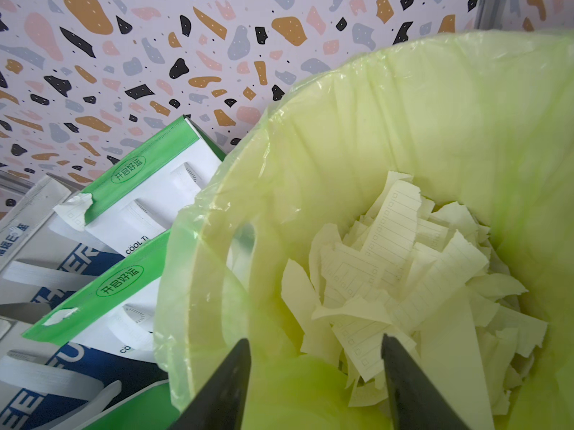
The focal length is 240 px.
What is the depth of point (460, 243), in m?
0.245
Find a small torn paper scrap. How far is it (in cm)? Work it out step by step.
Position in the image: (73, 214)
Edge pixels: (68, 223), (76, 194)
Size in the image = √((76 - 68)² + (223 - 194)²) = 30 px
True size ≈ 3.5 cm
Distance from the camera = focal length × true size / size in the image = 240 × 3.5 / 30 = 28.0 cm
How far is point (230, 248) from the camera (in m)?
0.178
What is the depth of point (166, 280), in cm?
13.8
